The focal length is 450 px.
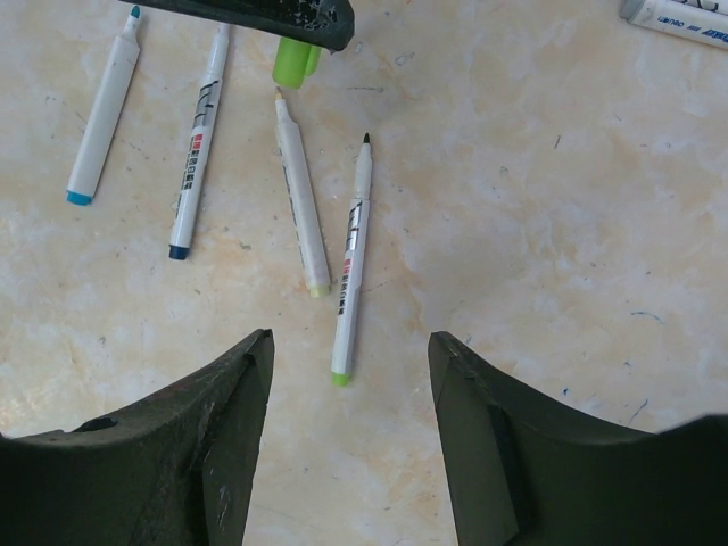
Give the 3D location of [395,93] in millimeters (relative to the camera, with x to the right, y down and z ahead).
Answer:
(17, -97, 235)

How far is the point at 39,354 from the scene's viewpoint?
259 millimetres

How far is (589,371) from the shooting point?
238mm

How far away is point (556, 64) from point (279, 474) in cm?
26.9

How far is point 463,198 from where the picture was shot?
0.236 m

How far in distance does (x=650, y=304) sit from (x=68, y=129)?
13.11 inches

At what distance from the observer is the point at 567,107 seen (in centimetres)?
23.0

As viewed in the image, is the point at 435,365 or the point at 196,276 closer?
the point at 435,365

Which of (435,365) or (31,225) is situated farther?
(31,225)

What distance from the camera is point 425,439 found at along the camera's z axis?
0.247 meters

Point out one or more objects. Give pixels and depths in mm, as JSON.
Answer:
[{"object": "green cap", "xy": [295, 61], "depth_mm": 150}]

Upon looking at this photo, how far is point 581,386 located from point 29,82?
13.77 inches

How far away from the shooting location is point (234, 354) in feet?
0.385

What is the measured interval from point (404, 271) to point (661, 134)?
5.90 inches

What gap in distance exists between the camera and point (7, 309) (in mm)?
259

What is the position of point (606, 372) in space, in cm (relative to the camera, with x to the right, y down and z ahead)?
(13.1, 5.1, 23.8)

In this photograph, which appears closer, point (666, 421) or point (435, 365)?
point (435, 365)

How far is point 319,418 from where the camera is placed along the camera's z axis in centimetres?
25.0
